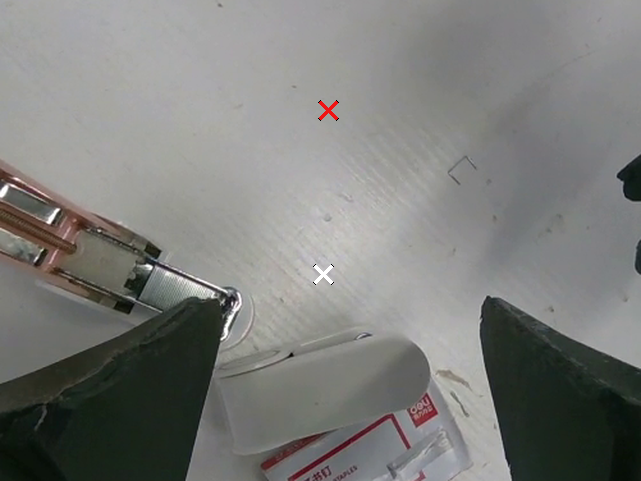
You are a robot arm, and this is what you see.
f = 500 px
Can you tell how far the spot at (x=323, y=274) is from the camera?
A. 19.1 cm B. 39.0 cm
A. 19.1 cm
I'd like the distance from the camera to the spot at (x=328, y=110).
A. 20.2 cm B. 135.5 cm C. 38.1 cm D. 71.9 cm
A. 20.2 cm
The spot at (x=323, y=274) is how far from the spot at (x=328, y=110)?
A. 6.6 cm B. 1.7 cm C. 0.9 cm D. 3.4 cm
A. 6.6 cm
